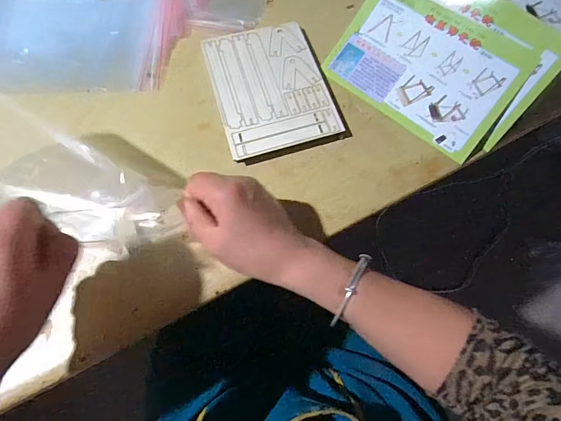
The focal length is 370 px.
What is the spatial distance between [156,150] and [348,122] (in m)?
0.23

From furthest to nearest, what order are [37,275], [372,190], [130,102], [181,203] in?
[130,102], [372,190], [181,203], [37,275]

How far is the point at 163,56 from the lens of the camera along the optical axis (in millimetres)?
474

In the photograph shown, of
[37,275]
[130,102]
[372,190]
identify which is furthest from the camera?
[130,102]

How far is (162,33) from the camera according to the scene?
0.48 m

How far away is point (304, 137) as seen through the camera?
417 millimetres

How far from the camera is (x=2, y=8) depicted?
501 millimetres

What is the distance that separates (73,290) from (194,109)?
0.23 m

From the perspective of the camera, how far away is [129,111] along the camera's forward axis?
446 mm

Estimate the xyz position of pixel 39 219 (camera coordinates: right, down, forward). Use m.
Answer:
(-0.175, 0.005, 0.293)

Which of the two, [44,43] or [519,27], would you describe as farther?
[44,43]

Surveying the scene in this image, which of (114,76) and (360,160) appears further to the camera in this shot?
(114,76)

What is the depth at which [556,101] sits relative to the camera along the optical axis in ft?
1.59

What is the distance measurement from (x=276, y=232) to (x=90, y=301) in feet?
0.64

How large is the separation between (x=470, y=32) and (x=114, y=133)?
1.388 feet

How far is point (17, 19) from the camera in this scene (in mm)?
496

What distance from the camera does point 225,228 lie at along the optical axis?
1.038ft

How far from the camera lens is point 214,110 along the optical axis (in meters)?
0.44

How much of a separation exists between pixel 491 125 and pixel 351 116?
16.4 centimetres

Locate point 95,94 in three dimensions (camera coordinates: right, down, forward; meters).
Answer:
(-0.217, -0.140, 0.452)

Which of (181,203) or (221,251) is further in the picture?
(181,203)

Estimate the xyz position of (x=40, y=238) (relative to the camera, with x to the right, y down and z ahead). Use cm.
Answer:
(-17.2, 1.9, 29.0)

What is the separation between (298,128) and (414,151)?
0.454 feet
